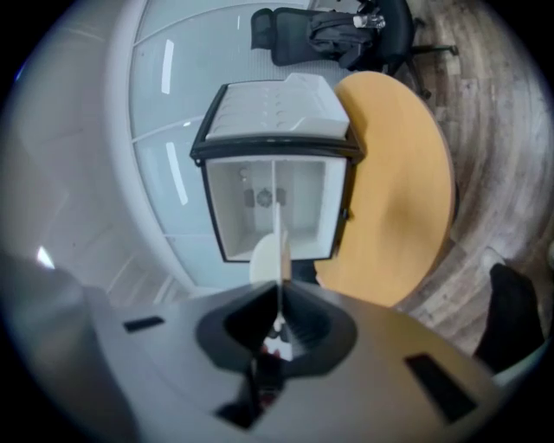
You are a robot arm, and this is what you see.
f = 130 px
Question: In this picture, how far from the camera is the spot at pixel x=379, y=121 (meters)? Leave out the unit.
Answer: 0.217

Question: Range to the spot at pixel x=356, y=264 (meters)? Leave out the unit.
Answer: 0.362

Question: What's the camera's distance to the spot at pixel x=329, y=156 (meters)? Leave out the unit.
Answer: 0.314

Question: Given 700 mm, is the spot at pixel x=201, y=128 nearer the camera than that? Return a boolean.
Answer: true

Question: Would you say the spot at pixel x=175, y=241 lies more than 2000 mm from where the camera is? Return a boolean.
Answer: false

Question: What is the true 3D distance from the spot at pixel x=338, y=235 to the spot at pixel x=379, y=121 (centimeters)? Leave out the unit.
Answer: 37.1

